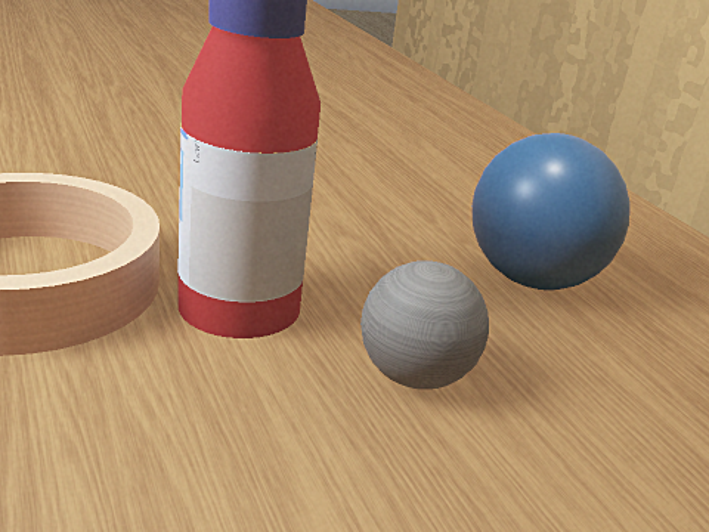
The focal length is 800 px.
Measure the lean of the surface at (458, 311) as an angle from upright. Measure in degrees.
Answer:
42°.
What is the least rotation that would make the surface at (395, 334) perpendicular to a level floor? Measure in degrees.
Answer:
15°.
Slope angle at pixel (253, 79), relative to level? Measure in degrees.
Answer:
67°.
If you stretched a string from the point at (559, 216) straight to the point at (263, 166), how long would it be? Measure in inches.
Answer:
4.7 inches.
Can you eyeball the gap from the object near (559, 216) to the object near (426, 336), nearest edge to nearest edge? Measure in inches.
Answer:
1.9 inches.
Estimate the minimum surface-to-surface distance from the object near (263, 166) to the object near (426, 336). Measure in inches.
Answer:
1.2 inches.
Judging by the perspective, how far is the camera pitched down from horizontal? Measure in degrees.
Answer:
27°.
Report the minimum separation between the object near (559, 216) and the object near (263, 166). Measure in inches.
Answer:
3.0 inches.
